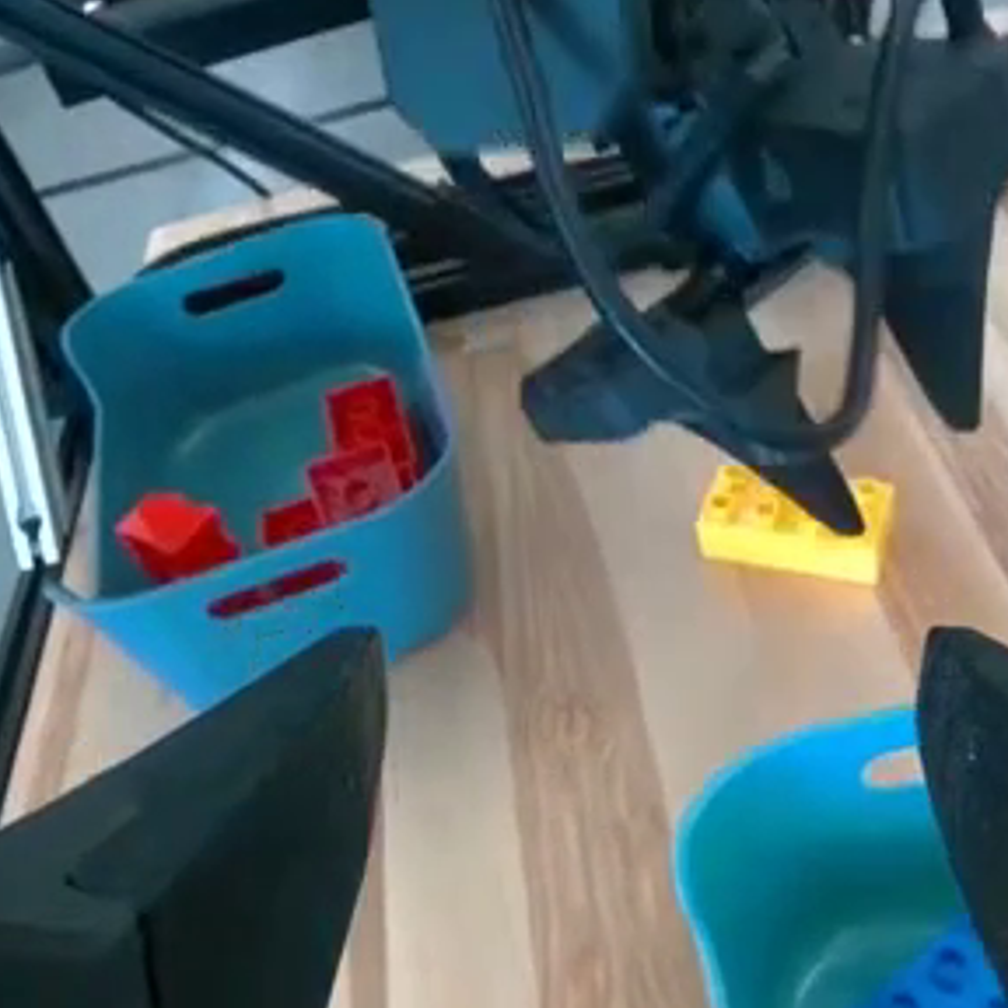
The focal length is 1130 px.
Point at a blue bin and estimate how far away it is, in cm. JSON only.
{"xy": [211, 351], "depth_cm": 52.0}
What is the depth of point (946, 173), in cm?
27.2
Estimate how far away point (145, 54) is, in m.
0.47
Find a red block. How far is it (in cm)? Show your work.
Location: (173, 533)
Edge pixels: (136, 555), (217, 515)
Size in pixels = √((217 − 136)² + (555 − 515)²) = 90 px
Physical size ≈ 3.2 cm
Distance from the camera = focal length × physical size ÷ size in pixels = 1130 × 3.2 ÷ 90 = 40.2 cm
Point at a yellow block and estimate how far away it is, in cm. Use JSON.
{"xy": [757, 530], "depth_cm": 40.0}
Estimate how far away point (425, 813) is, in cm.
36.6
